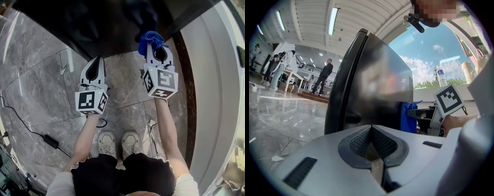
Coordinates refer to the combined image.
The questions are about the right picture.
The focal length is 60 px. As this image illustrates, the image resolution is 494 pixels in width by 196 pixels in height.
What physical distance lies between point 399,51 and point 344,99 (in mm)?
1788

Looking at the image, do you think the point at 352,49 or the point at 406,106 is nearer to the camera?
the point at 352,49

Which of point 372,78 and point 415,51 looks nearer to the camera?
point 372,78

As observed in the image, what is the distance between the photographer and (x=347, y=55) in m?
0.121

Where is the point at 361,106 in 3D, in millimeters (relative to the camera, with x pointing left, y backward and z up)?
(23, -136, -22)

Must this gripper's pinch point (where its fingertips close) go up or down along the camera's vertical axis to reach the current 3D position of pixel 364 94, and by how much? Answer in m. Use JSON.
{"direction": "up", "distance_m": 0.060}

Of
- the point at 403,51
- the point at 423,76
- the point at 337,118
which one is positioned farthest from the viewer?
the point at 403,51

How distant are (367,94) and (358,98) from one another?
24mm

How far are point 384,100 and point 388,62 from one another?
15.0cm

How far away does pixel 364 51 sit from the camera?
0.473 ft

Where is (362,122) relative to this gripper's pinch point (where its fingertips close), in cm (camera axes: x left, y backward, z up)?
(2.9, -2.7, -1.0)

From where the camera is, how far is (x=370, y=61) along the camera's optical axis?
0.155m

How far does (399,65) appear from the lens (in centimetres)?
24.2

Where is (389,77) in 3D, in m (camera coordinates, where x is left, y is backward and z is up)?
(-0.064, -0.193, 0.071)

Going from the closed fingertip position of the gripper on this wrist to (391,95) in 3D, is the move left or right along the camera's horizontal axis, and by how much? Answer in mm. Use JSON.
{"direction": "right", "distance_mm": 65}

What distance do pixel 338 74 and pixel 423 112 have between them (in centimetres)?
25.5

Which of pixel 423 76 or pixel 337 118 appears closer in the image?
pixel 337 118

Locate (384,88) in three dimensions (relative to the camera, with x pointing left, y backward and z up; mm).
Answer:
(-41, -178, 28)

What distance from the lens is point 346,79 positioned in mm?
119

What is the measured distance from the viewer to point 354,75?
0.420ft

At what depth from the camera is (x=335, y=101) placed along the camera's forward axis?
10.6 cm

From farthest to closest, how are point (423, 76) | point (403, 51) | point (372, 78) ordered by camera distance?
point (403, 51)
point (423, 76)
point (372, 78)

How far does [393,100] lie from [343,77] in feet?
0.570

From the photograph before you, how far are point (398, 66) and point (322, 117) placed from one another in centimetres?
76.8

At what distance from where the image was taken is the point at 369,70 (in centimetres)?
15.0

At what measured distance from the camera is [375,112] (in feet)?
0.516

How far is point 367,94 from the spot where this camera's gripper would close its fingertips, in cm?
7.2
